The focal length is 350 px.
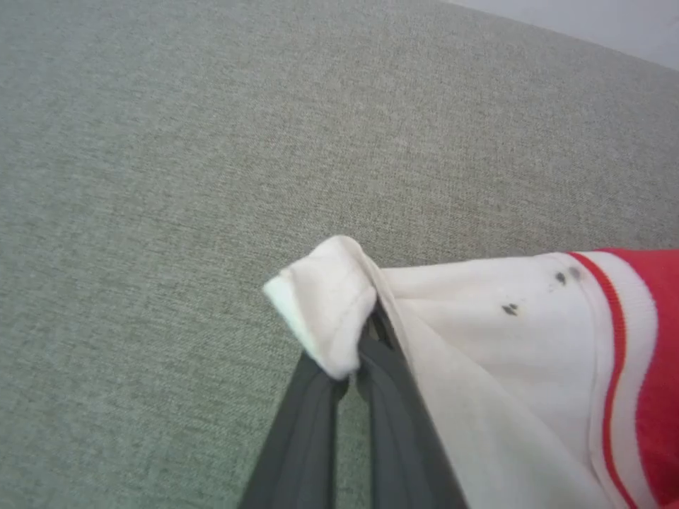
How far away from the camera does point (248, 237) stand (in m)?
0.14

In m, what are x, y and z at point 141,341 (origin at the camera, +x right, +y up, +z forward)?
(-0.067, -0.030, 0.124)

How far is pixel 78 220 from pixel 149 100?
7.1 cm

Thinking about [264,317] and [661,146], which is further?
[661,146]

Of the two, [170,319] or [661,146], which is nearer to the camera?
[170,319]

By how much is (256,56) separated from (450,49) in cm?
12.2

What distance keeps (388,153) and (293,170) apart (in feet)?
0.15

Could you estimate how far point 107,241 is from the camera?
140 mm

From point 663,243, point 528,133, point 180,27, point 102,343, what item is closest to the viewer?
point 102,343

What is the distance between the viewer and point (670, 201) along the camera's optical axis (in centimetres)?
15.9

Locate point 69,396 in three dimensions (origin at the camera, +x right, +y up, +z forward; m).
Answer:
(-0.088, -0.046, 0.118)

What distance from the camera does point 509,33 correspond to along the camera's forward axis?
242mm

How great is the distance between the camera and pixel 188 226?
14.2cm

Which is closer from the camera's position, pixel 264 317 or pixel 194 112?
pixel 264 317

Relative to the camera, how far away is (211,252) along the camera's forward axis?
138mm

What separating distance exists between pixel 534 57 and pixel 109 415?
0.982 feet

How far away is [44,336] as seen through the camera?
4.94 inches

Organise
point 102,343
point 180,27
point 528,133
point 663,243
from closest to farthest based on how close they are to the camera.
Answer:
1. point 102,343
2. point 663,243
3. point 528,133
4. point 180,27

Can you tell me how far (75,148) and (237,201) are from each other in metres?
0.08

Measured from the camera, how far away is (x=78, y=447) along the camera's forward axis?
11.3 centimetres

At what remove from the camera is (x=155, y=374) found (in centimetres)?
12.0

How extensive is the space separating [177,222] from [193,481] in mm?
90

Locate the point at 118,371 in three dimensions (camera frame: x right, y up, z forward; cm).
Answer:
(-7.3, -3.9, 12.1)
